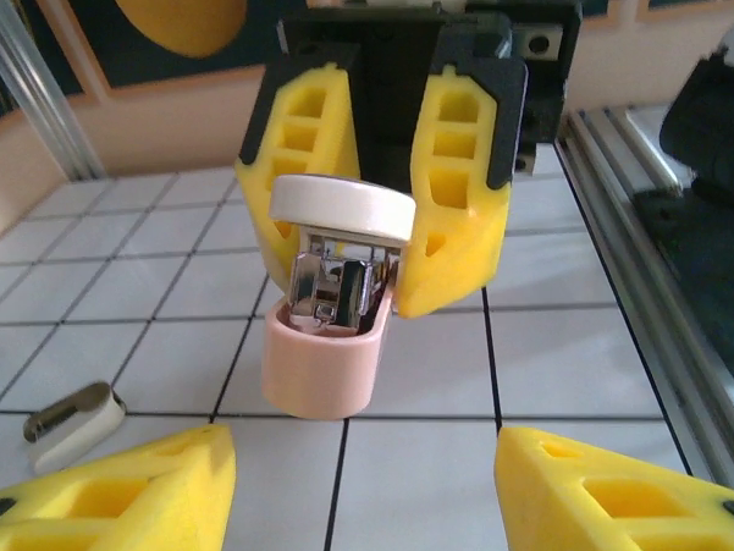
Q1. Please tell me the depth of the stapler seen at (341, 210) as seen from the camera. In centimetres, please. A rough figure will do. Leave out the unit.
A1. 8

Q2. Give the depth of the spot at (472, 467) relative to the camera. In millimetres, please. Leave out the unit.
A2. 292

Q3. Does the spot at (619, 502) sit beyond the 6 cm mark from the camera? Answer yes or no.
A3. yes

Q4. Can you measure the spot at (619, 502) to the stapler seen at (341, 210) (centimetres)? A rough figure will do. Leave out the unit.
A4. 6

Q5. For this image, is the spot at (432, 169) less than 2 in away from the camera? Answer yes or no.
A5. no

